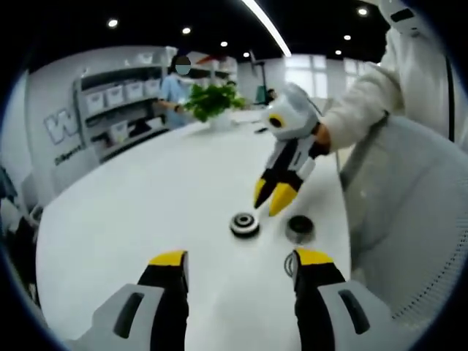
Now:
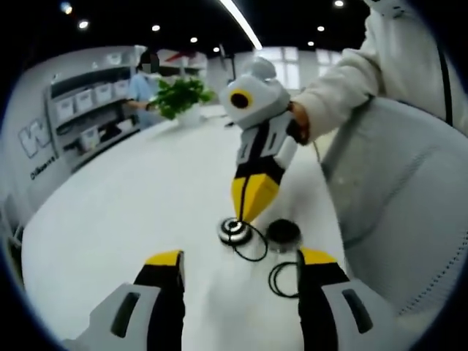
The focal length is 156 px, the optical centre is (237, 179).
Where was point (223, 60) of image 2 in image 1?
[253, 66]
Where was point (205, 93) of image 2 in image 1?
[236, 100]
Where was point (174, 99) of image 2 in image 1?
[207, 103]
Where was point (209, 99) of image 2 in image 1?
[240, 105]
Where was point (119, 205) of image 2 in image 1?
[154, 195]
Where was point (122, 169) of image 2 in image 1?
[155, 163]
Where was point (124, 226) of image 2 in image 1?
[159, 212]
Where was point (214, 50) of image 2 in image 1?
[244, 55]
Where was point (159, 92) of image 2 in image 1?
[192, 95]
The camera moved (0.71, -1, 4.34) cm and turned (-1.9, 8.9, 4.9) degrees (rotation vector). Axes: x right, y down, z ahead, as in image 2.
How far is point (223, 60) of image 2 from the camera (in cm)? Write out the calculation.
Match in image 1: (253, 66)
Lens distortion: too large to triangulate
Depth ≈ 164.6 cm
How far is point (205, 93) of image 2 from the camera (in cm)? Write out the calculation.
Match in image 1: (236, 100)
Lens distortion: too large to triangulate
Depth ≈ 74.6 cm
